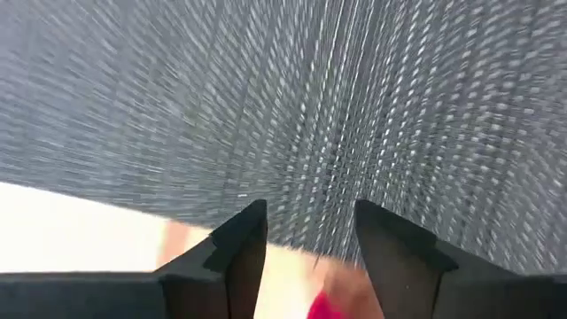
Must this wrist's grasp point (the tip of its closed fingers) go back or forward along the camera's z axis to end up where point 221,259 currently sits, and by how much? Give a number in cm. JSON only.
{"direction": "back", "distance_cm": 4.7}

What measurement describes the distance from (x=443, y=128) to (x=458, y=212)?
4.5 cm

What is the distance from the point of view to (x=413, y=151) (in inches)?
5.80

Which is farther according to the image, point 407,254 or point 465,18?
point 465,18

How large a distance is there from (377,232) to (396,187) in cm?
7.1

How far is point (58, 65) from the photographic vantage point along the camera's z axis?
159mm

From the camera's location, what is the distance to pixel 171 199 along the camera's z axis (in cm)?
16.1

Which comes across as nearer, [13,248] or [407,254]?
[407,254]

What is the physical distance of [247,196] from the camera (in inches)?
6.18

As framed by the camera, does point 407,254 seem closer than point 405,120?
Yes

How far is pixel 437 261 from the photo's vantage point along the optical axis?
6.2 centimetres

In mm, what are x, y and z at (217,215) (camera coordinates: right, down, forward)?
(-38, 30, 159)

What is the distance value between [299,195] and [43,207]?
151 millimetres

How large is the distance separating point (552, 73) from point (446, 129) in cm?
5.5

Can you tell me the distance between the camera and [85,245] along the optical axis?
0.550 feet

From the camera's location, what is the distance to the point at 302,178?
6.05 inches

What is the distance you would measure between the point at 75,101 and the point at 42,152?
0.037 metres

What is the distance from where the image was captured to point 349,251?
0.155 m

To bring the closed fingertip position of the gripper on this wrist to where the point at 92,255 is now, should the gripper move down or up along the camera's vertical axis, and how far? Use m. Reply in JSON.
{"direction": "down", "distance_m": 0.036}

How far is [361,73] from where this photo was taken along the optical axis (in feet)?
0.479

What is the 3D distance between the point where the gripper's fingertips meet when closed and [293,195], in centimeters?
4.6

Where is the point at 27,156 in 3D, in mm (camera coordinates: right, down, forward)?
(-151, -3, 166)

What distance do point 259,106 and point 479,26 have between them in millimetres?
116

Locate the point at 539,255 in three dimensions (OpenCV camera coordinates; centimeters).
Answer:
(13.1, 4.8, 14.7)

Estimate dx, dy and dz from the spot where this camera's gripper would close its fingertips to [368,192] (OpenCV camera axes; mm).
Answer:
(33, -3, 42)
